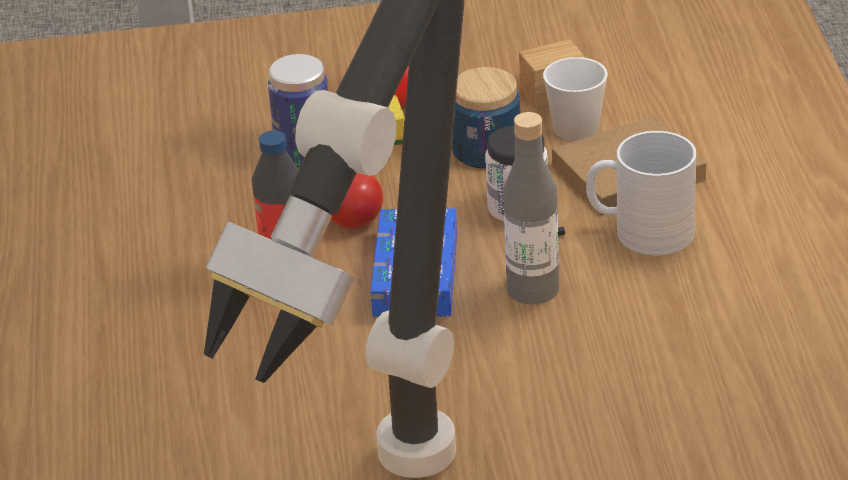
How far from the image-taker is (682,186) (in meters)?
2.763

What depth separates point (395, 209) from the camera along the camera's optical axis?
9.340 ft

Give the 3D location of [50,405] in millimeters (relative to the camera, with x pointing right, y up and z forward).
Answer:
(-408, -181, 2645)

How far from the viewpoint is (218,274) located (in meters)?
2.184

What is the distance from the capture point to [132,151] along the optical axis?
3039 mm

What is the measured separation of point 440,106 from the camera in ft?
7.670

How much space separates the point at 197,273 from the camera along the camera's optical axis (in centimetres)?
282.6

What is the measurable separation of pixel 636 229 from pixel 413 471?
46.0 cm

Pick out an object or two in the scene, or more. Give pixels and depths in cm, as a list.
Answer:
- mug [652, 192]: 275.8 cm
- bottle [530, 218]: 267.6 cm

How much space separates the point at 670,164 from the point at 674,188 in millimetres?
82

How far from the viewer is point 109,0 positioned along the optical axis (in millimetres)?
5117

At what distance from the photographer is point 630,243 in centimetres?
281.6

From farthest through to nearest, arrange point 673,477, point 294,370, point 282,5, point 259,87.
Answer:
1. point 282,5
2. point 259,87
3. point 294,370
4. point 673,477

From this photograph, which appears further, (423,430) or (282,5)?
(282,5)

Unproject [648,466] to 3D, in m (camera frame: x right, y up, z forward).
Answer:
(0.233, -0.235, 2.517)

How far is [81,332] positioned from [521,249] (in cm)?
50.8

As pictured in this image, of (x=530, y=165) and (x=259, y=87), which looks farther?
(x=259, y=87)

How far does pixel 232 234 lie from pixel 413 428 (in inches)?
16.01
